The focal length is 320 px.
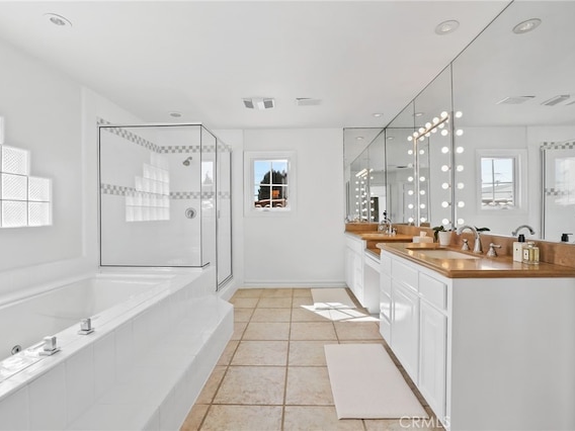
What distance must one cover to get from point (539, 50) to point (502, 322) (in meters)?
1.50

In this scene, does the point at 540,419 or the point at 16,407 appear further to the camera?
the point at 540,419

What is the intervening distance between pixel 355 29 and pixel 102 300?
10.1ft

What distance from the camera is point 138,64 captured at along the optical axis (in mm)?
2745

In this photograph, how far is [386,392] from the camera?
2.06 m

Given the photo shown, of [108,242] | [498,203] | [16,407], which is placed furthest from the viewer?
[108,242]

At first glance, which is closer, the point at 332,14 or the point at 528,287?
the point at 528,287

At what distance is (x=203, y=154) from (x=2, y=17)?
2006 mm

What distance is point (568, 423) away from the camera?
1508mm

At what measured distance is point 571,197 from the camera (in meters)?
1.61

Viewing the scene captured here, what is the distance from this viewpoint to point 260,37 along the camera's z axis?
2.35 metres

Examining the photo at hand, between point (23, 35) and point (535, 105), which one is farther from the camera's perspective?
point (23, 35)

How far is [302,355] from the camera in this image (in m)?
2.59

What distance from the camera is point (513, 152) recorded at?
78.4 inches

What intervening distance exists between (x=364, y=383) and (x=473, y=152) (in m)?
1.83

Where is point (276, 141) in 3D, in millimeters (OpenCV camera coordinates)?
(-159, -1136, 4911)

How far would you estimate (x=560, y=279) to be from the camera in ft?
4.94

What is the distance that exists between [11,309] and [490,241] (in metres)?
3.30

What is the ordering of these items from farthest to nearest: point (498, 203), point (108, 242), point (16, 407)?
point (108, 242) > point (498, 203) > point (16, 407)

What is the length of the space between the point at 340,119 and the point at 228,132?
67.4 inches

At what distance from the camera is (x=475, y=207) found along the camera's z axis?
238 cm

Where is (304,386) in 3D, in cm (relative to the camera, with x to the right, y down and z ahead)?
(11, 114, 214)

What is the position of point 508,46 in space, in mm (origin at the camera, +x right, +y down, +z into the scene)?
(1399, -1073, 2025)
